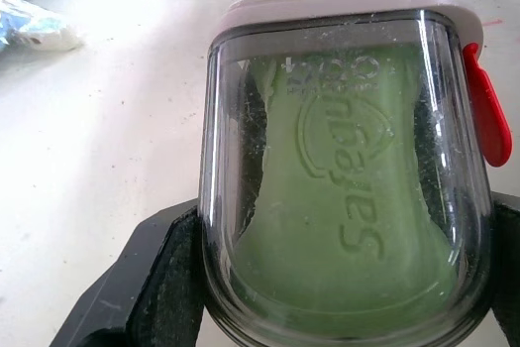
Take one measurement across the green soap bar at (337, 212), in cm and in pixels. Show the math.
Physical size ≈ 5.9 cm
Opposite edges: (322, 53), (350, 335)
Size in pixels = √((350 - 322)² + (335 - 53)²) = 283 px
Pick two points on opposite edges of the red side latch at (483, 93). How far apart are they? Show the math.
Physical size ≈ 3.1 cm
Opposite edges: (471, 44), (501, 164)
Size in pixels = √((501 - 471)² + (164 - 44)²) = 124 px
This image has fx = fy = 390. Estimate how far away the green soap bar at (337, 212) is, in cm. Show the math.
Depth = focal length × physical size / size in pixels = 390 × 5.9 / 283 = 8.1 cm
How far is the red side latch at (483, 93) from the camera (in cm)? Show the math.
Depth = focal length × physical size / size in pixels = 390 × 3.1 / 124 = 9.8 cm
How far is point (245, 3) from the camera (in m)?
0.10
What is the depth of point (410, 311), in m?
0.07
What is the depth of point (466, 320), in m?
0.07
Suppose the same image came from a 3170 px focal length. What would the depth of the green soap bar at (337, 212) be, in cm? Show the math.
Depth = focal length × physical size / size in pixels = 3170 × 5.9 / 283 = 66.1 cm
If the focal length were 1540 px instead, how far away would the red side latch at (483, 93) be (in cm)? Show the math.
Depth = focal length × physical size / size in pixels = 1540 × 3.1 / 124 = 38.5 cm
